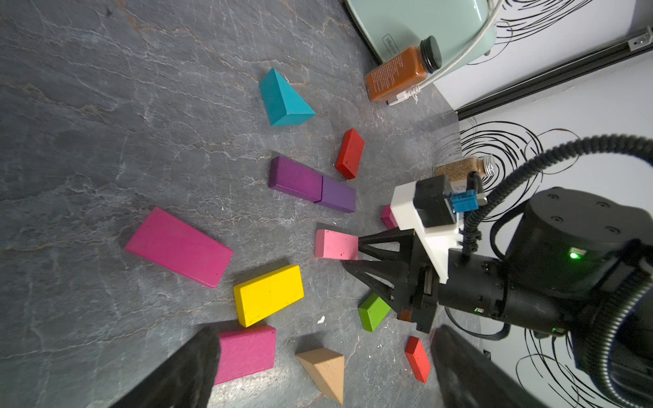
To get my fingers lined up with the magenta brick located at 296,180, which way and how far do I move sideways?
Left: 2.8 cm.
Quick one: fingertip distance to the yellow block?
~11.3 cm.
With 40 cm more along my pointing direction, would I still be short of the magenta brick located at 296,180? Write 1 for yes and 0 for no.
0
